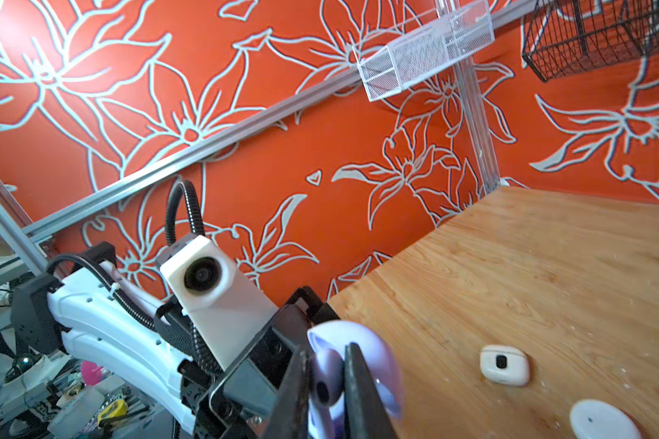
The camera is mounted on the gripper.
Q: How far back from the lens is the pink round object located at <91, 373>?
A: 699 millimeters
